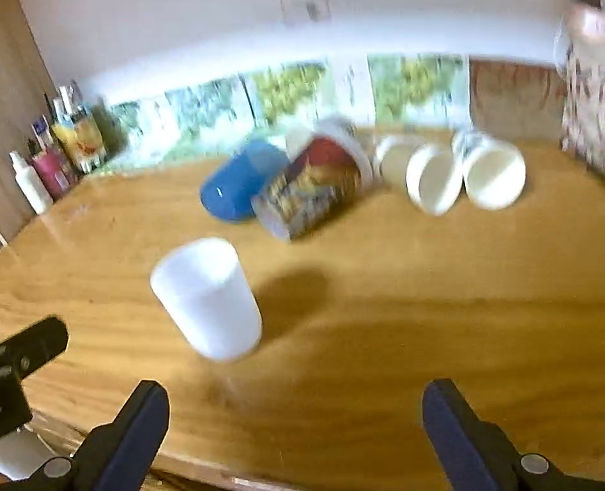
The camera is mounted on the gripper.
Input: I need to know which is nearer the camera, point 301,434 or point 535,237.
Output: That's point 301,434.
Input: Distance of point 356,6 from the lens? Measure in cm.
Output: I'd say 50.3 centimeters.
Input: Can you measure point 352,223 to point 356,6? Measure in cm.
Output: 34.2 centimeters
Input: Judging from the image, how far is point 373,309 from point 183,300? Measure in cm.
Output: 16.1 centimeters or so.
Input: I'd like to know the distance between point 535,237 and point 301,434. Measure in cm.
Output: That's roughly 30.0 centimeters.
